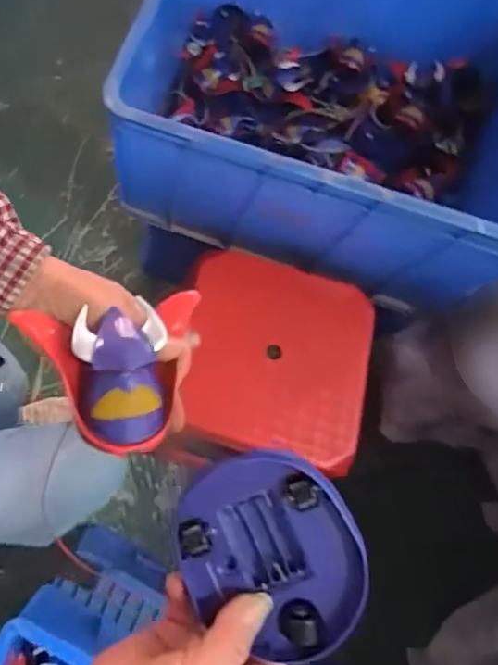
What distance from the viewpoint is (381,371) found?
4.351ft

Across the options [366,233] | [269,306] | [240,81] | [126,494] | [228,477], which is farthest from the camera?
[126,494]

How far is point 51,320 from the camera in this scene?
1.243 ft

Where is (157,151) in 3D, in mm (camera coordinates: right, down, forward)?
(-118, -240, 723)

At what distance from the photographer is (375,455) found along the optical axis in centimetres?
138.7

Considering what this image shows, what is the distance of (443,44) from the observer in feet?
3.33

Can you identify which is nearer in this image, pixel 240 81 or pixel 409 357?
pixel 240 81

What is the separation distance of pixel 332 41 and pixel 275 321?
1.848ft

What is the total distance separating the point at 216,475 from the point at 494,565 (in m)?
1.02

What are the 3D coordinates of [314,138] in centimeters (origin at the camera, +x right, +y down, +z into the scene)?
(11.3, -34.2, 99.7)

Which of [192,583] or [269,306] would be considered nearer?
[192,583]

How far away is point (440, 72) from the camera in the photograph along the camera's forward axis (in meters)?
1.05

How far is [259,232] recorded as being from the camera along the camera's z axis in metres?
0.91

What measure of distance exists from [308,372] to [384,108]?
19.33 inches

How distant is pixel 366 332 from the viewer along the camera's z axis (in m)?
0.88

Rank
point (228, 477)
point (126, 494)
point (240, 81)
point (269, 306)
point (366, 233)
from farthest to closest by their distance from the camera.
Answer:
1. point (126, 494)
2. point (240, 81)
3. point (269, 306)
4. point (366, 233)
5. point (228, 477)

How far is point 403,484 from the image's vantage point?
135.9 centimetres

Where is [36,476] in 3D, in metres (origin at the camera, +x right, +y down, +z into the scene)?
(-0.225, 0.146, 0.617)

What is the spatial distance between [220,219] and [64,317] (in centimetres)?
55.1

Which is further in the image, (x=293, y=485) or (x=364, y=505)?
(x=364, y=505)

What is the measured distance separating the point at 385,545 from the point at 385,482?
0.379ft

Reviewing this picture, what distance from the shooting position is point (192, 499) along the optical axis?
1.274ft

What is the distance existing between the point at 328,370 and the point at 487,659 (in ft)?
2.03
